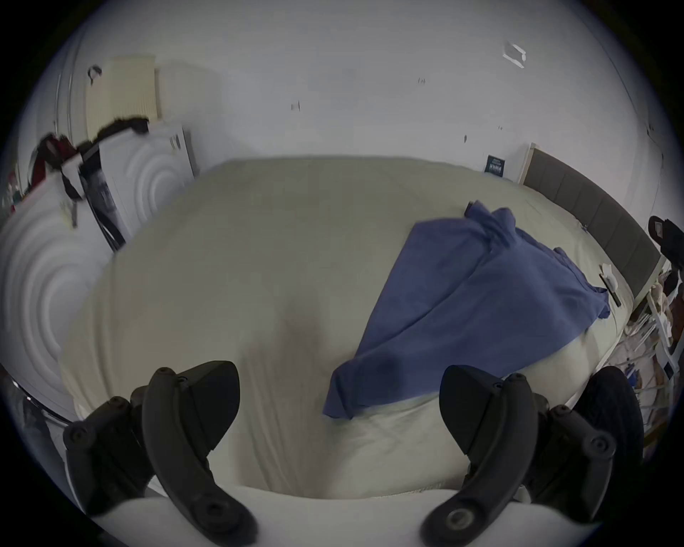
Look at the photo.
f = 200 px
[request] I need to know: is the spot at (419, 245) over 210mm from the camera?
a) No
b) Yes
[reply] b)
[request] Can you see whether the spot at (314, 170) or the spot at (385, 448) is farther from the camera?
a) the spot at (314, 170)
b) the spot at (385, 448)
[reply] a)
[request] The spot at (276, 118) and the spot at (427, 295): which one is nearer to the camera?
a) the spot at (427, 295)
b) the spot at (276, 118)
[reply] a)
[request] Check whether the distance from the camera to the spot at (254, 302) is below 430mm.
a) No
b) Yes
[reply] b)
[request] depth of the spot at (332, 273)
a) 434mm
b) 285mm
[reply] b)
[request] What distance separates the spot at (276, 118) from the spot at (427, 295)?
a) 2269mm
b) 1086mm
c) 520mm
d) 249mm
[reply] b)
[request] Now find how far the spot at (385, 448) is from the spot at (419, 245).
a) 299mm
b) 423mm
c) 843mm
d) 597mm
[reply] a)
